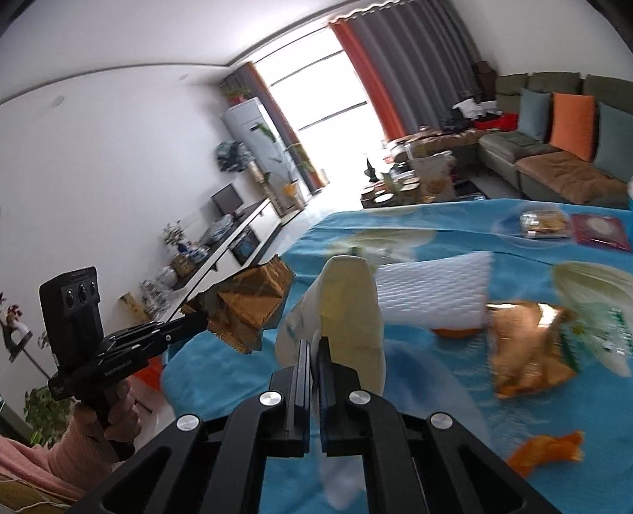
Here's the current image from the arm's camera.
Of pixel column 451, row 484 and pixel column 369, row 145, which sits deeper in the scene?
Answer:
pixel column 369, row 145
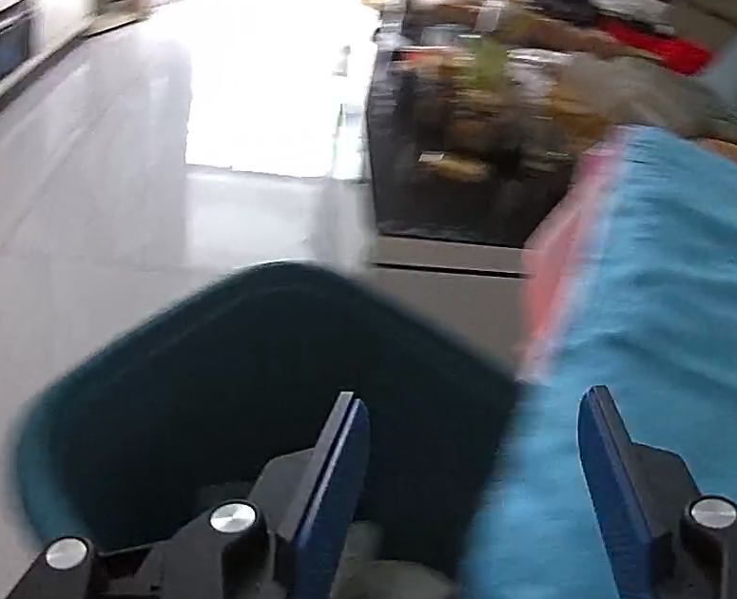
Of pixel column 62, row 48 and pixel column 596, row 589, which sits deeper in the scene?
Answer:
pixel column 62, row 48
